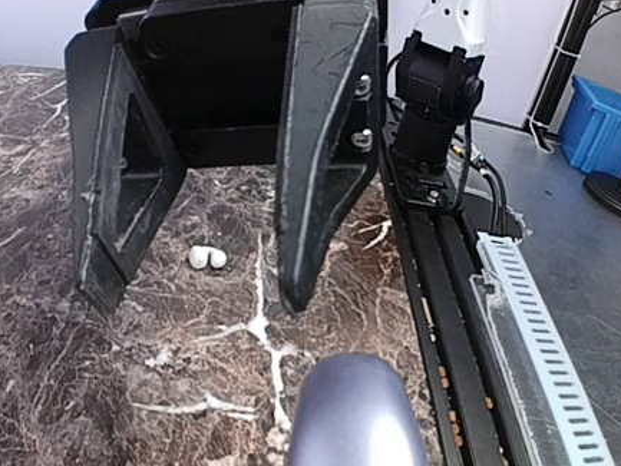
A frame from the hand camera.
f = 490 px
The estimated depth of pixel [618, 357] from the camera is 346 millimetres.
Pixel [356, 102] is at a depth of 146 millimetres.
Measured from the camera, pixel [184, 22] is 132 millimetres away.
